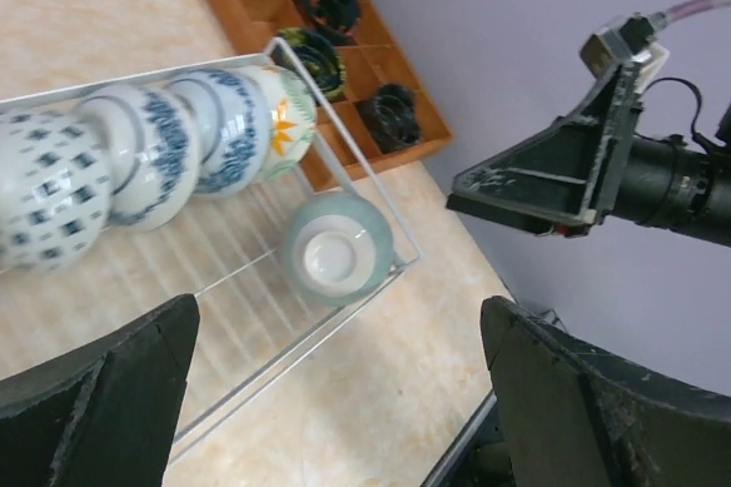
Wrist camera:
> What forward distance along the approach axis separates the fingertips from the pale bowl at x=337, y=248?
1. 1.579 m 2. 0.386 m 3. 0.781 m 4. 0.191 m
4
